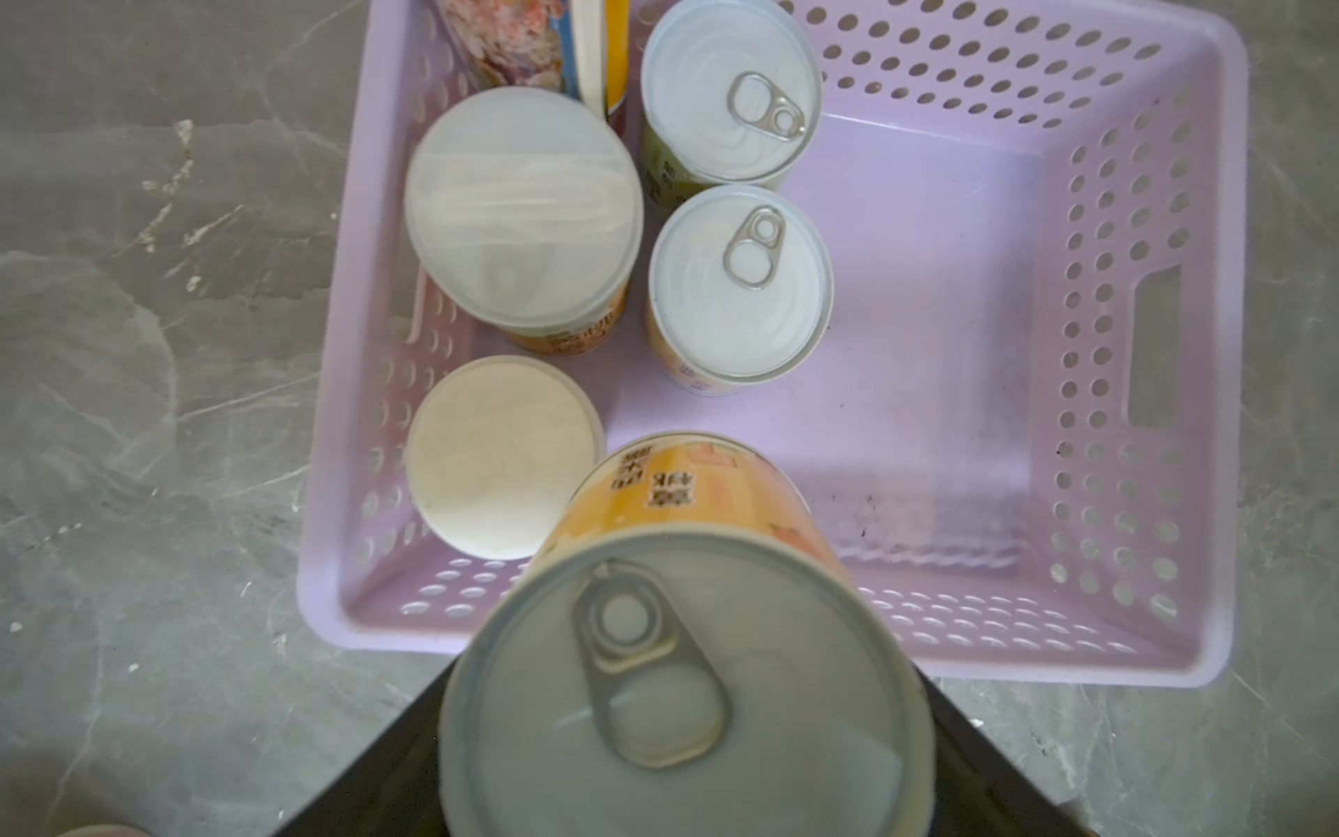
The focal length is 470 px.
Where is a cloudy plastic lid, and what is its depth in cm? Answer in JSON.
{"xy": [523, 190], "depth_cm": 15.1}
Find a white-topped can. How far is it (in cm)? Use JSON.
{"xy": [741, 268], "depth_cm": 18.6}
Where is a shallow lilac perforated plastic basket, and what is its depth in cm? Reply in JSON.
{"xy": [1001, 425], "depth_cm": 26.4}
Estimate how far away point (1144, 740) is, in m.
0.270
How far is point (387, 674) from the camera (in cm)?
22.2
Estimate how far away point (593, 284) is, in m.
0.156
